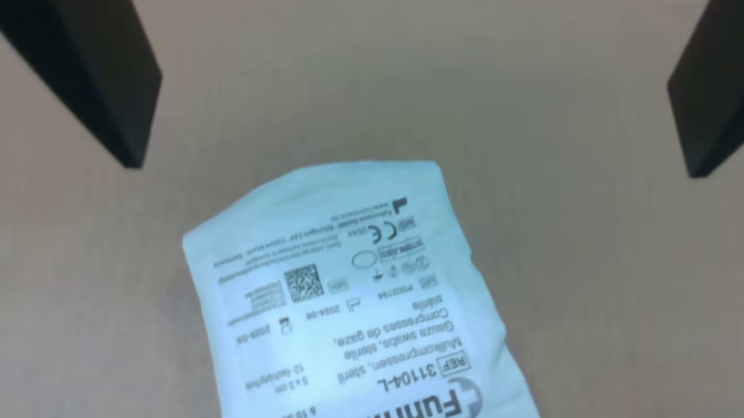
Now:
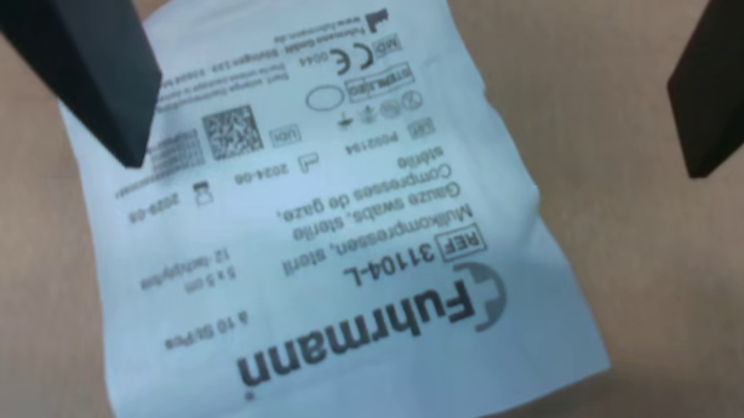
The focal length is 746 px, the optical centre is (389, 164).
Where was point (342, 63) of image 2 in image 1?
[376, 235]
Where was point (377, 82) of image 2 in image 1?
[399, 249]
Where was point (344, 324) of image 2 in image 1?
[377, 416]
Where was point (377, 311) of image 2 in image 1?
[398, 409]
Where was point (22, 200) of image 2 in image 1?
[148, 315]
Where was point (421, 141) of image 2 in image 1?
[428, 290]
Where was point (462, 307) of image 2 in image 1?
[453, 407]
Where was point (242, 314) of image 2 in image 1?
[312, 408]
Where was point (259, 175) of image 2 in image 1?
[321, 313]
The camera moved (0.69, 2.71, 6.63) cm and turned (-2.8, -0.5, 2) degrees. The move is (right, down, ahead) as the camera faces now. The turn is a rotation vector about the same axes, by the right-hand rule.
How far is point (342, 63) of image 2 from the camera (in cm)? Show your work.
In image 1: (376, 235)
Lens distortion: small
Without the rotation = (376, 235) rotated by (2.8, 0.5, -2) degrees = (384, 199)
Shift in y = 199 - 63 = 136 px
Pixels from centre = 199 - 164 = 35 px
Depth = (focal length * move down - pixels from centre * move ahead) / shift = (746 * 2.71 - 35 * 6.63) / 136 = (2021.66 - 232.05) / 136 = 1789.61 / 136 = 13.2 cm
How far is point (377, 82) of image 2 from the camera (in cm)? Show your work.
In image 1: (399, 249)
Lens distortion: small
Without the rotation = (399, 249) rotated by (2.8, 0.5, -2) degrees = (408, 212)
Shift in y = 212 - 82 = 130 px
Pixels from centre = 212 - 164 = 48 px
Depth = (focal length * move down - pixels from centre * move ahead) / shift = (746 * 2.71 - 48 * 6.63) / 130 = (2021.66 - 318.24) / 130 = 1703.42 / 130 = 13.1 cm
